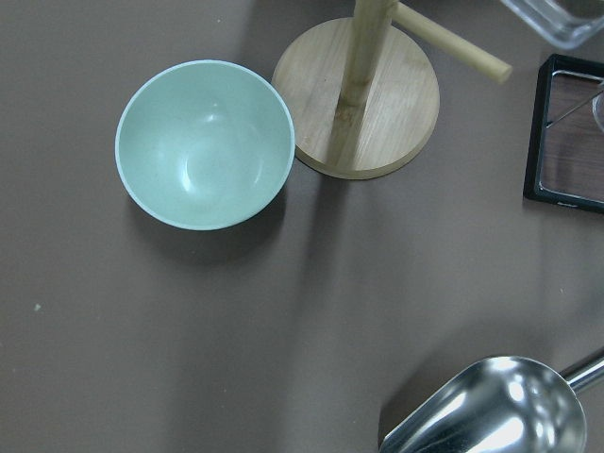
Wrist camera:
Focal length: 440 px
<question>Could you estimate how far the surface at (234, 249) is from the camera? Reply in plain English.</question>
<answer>The distance from the camera to the surface at (234, 249) is 0.372 m.</answer>
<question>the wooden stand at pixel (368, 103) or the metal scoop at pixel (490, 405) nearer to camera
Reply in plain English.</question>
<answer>Of the wooden stand at pixel (368, 103) and the metal scoop at pixel (490, 405), the lower depth value goes to the metal scoop.</answer>
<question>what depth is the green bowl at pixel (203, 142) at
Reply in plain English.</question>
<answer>From the look of it, the green bowl at pixel (203, 142) is 0.377 m from the camera.</answer>
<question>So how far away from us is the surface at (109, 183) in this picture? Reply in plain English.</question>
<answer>In camera coordinates, the surface at (109, 183) has a depth of 0.382 m.</answer>
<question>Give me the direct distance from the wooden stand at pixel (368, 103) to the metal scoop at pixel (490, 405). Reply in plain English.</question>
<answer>The actual distance between the wooden stand at pixel (368, 103) and the metal scoop at pixel (490, 405) is close to 0.261 m.</answer>
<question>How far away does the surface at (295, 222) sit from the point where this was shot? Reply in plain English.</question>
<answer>The camera is separated from the surface at (295, 222) by 0.376 m.</answer>
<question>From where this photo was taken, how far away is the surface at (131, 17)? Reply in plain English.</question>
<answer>The surface at (131, 17) is at a depth of 0.410 m.</answer>
